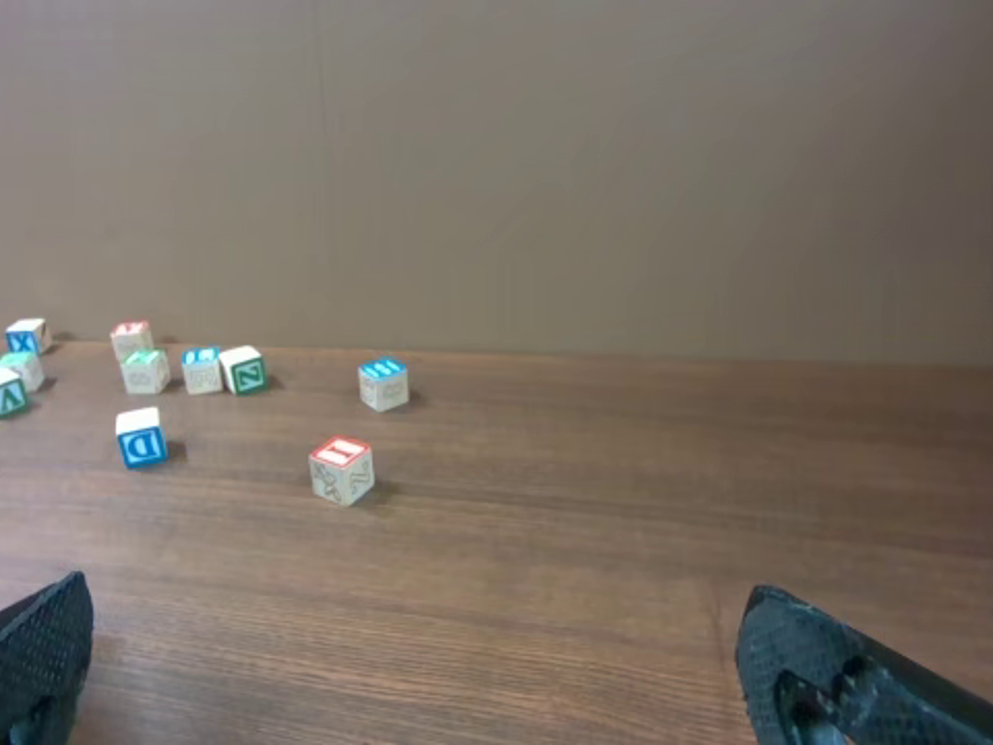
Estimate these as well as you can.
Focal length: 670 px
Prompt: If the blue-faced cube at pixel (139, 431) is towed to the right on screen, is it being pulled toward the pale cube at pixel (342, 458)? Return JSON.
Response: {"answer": "yes"}

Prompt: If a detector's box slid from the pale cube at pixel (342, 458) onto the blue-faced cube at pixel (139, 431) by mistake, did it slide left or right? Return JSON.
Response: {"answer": "left"}

